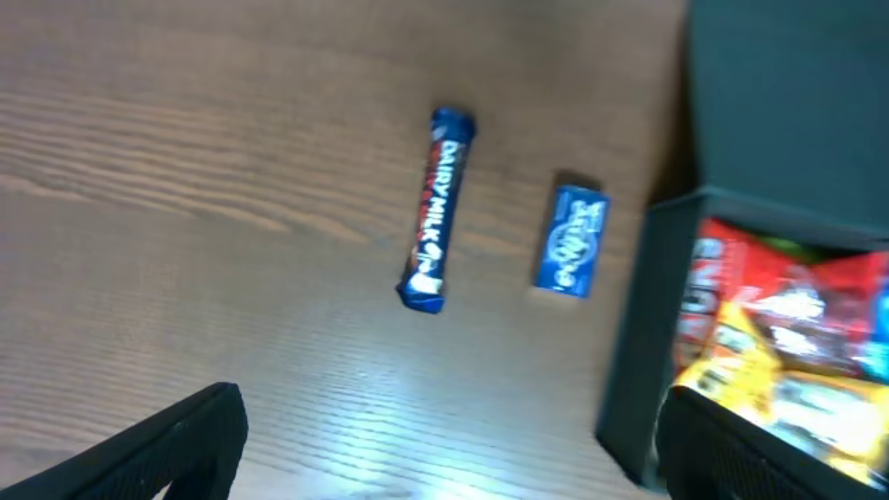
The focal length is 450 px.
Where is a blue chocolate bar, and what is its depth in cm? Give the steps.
Location: (432, 209)
Endpoints: (417, 311), (454, 108)
Apparent size = √((454 − 417)² + (311 − 108)²) = 206 px
Real size ≈ 14.9 cm
Depth = focal length × real size / apparent size = 450 × 14.9 / 206 = 32.5 cm
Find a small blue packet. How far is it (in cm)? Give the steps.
Location: (571, 239)
Endpoints: (560, 294), (584, 187)
Apparent size = √((584 − 560)² + (294 − 187)²) = 110 px
Real size ≈ 7.9 cm
Depth = focal length × real size / apparent size = 450 × 7.9 / 110 = 32.3 cm
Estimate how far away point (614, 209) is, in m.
0.349
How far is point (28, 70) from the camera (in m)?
0.345
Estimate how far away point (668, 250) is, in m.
0.303
